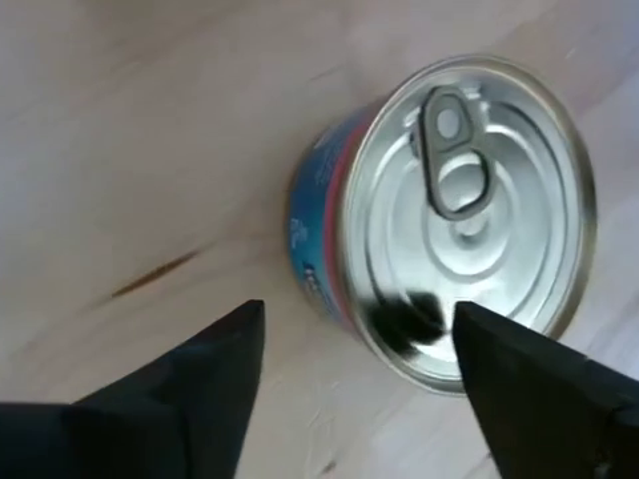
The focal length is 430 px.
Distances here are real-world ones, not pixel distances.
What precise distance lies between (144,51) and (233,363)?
83 millimetres

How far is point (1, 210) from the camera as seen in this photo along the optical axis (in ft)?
0.326

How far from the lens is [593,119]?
191 millimetres

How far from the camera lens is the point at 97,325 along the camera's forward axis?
0.362 ft

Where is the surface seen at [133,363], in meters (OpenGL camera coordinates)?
(-0.051, -0.034, -0.115)

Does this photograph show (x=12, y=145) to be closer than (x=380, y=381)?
Yes

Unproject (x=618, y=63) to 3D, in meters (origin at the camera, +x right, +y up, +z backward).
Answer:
(0.134, 0.079, -0.196)

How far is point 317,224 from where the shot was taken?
0.118 metres

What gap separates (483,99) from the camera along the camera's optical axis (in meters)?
0.134

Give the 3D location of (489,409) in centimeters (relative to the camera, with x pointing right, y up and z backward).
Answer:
(3.2, -3.2, -8.1)

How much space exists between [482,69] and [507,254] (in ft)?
0.194

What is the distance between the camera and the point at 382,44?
14.2cm

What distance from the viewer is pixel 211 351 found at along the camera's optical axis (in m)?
0.074

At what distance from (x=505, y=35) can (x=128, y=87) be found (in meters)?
0.137

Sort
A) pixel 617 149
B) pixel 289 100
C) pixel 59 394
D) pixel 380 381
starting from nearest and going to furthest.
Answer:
pixel 59 394 → pixel 289 100 → pixel 380 381 → pixel 617 149

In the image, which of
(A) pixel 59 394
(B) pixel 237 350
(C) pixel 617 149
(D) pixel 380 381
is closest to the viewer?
(B) pixel 237 350

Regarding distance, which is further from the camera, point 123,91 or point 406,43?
point 406,43

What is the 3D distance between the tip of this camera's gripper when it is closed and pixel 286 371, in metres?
0.038

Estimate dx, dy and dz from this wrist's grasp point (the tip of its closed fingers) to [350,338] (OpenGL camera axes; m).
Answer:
(0.004, -0.013, -0.036)

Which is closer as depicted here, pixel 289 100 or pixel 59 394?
pixel 59 394

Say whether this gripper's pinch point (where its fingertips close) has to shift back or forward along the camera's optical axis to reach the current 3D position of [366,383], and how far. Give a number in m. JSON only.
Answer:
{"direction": "forward", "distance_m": 0.039}

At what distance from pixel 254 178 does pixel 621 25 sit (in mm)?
185

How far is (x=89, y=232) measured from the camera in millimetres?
108

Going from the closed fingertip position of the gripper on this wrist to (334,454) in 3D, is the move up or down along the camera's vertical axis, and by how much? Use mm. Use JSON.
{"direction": "down", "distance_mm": 53}

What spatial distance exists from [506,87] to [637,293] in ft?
0.489

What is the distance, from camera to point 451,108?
0.426 ft

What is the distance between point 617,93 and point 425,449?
17.7 centimetres
